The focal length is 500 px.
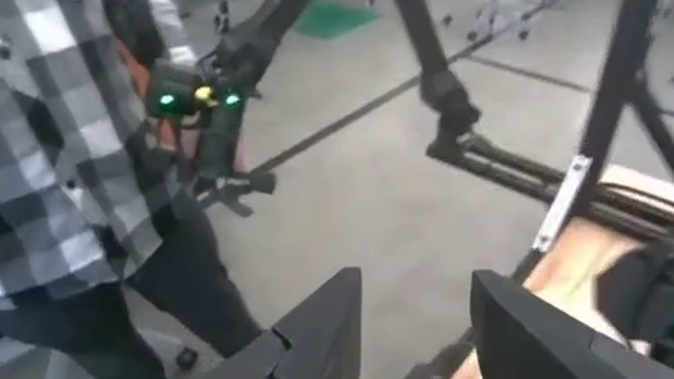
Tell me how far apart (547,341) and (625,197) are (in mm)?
827

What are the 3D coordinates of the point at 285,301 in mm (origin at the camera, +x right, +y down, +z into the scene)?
(-189, 418, 1859)

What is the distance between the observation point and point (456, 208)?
2.21 metres

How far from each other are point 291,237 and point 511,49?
2.39 meters

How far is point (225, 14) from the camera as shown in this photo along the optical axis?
3809 millimetres

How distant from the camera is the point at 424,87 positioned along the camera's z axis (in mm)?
828

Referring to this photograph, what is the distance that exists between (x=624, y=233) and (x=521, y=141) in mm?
2017

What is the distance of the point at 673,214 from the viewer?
28.88 inches

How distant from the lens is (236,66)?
2.153ft

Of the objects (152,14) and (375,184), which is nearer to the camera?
(152,14)

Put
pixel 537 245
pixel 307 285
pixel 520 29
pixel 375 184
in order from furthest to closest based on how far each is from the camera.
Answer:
pixel 520 29, pixel 375 184, pixel 307 285, pixel 537 245

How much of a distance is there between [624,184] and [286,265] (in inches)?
55.39

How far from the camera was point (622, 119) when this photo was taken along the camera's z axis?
66.2 cm

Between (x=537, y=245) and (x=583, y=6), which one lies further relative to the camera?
(x=583, y=6)

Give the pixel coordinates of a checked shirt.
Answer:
[5, 123]

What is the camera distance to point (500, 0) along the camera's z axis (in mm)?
4038

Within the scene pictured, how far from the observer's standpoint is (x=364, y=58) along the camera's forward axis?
3556mm

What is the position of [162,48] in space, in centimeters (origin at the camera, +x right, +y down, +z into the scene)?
(-27.8, -22.7, 82.2)
